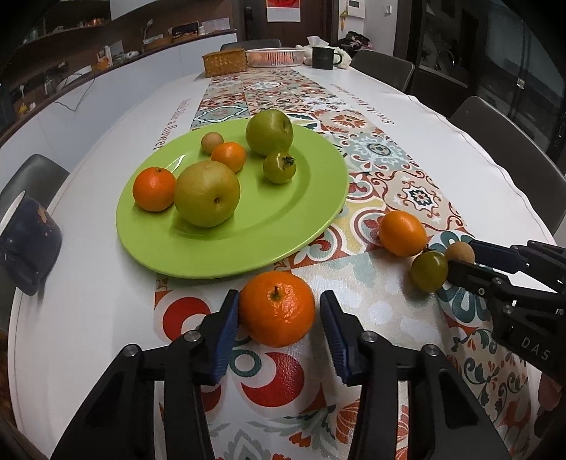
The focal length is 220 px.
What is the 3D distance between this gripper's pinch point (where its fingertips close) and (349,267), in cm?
5.4

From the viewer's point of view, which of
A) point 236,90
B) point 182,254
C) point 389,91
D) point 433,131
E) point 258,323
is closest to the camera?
point 258,323

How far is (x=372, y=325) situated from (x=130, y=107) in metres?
1.916

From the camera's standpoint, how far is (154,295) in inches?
5.39

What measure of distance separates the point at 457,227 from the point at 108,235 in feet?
1.168

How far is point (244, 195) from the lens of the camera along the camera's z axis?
0.187 meters

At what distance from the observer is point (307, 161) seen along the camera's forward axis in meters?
0.202

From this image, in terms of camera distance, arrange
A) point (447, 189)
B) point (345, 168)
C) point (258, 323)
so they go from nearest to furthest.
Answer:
point (258, 323) → point (345, 168) → point (447, 189)

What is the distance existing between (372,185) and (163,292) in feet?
0.682

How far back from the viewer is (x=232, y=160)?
0.187 m

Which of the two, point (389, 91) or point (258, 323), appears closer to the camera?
point (258, 323)

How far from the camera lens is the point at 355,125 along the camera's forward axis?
0.287 metres

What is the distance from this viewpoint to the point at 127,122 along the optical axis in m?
0.404

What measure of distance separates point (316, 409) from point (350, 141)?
0.931ft

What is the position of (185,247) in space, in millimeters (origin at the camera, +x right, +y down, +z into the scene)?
(-67, 5, 143)

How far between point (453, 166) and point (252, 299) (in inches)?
13.17

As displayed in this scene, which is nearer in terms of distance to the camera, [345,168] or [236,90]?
[345,168]

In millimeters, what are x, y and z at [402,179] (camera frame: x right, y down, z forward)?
(135, -68, 207)

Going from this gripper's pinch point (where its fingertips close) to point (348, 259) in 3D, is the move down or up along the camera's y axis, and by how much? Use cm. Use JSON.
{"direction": "up", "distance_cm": 2.1}

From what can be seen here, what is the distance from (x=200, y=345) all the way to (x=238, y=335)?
0.051 m

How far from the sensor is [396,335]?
116mm

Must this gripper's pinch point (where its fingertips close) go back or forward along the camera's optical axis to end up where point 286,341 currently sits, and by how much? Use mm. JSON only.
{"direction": "back", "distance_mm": 31}

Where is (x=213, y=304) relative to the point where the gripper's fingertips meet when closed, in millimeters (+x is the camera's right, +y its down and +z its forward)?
(-44, 7, 3)

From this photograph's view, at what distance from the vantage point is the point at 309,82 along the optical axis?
473 millimetres

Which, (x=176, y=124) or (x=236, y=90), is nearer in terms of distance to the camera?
(x=176, y=124)

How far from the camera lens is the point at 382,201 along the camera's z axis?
0.611ft

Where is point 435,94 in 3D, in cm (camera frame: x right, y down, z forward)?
(154.1, -145.1, 137.3)
